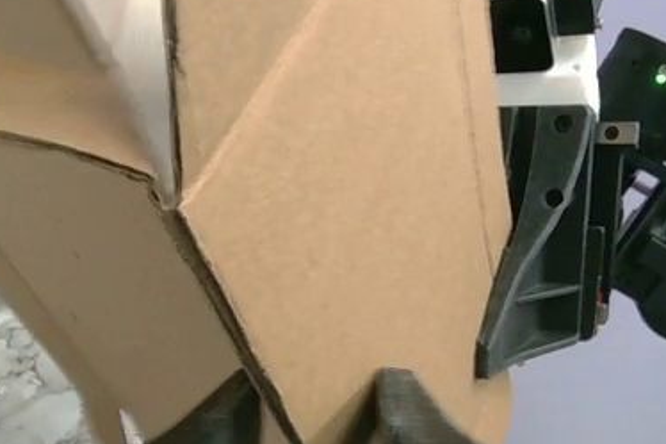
> Estimate the distance from the fingertips to the thicker brown cardboard box at pixel (321, 252). [millimetres] Number only.
35
